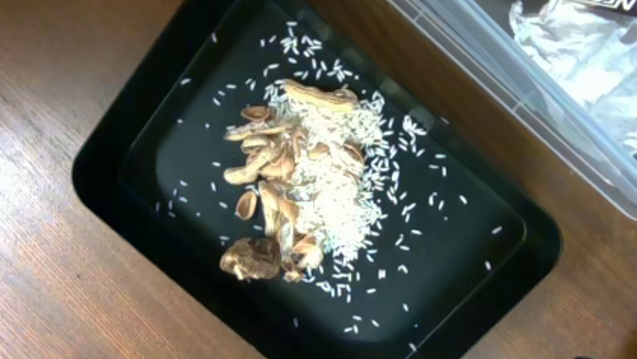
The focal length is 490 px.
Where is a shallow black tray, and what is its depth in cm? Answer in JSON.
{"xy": [155, 149], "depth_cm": 34.7}
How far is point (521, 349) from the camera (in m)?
0.345
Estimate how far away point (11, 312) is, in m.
0.387
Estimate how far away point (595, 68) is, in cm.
28.8
